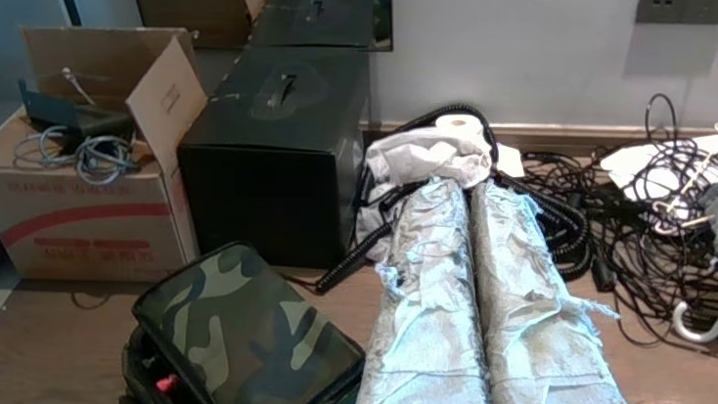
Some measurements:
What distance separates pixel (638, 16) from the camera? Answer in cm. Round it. 115 cm.
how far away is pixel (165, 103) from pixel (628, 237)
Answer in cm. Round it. 80 cm.
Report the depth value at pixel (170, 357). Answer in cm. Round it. 74 cm.
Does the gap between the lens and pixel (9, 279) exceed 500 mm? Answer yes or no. Yes.
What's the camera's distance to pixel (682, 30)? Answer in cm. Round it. 116 cm.
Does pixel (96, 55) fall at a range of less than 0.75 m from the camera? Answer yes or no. No.
